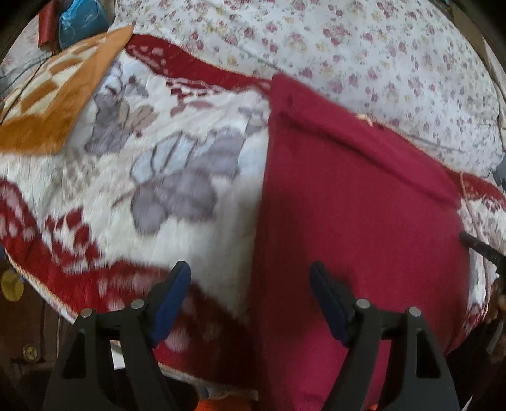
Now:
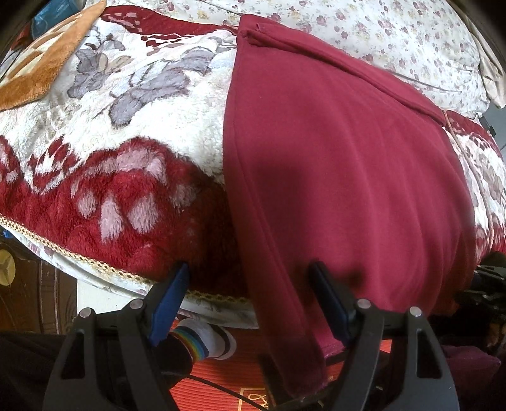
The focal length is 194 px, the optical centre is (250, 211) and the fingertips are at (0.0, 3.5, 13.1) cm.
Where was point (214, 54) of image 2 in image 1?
[243, 140]
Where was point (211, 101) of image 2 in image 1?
[239, 232]
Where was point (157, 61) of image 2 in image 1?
[181, 136]
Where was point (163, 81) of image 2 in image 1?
[189, 187]
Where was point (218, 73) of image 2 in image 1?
[247, 180]
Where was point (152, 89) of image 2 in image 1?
[177, 195]
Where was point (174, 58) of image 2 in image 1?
[200, 135]
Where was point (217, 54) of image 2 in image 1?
[246, 140]
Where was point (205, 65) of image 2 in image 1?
[234, 167]
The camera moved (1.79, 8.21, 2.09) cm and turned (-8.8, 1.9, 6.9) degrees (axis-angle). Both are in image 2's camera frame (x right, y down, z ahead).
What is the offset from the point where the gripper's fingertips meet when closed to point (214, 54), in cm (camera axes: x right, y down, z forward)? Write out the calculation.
Same point in image 1: (243, 140)
Lens distortion: too large to triangulate
Depth by eye ≈ 17.5 cm
Right of the camera ≈ -4.3 cm
Down from the camera ≈ -19.0 cm
From the fingertips = (right, down, depth) - fingertips = (-4.3, -19.0, 17.5) - (0.0, 3.5, 13.1) = (-4.3, -22.5, 4.4) cm
Between the fingers? no
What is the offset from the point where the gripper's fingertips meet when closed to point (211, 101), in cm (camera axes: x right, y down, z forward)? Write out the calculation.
Same point in image 1: (239, 232)
Lens distortion: too large to triangulate
Depth by eye ≈ 13.6 cm
Right of the camera ≈ -3.1 cm
Down from the camera ≈ -8.8 cm
From the fingertips = (right, down, depth) - fingertips = (-3.1, -8.8, 13.6) - (0.0, 3.5, 13.1) = (-3.1, -12.3, 0.5) cm
Between the fingers? no
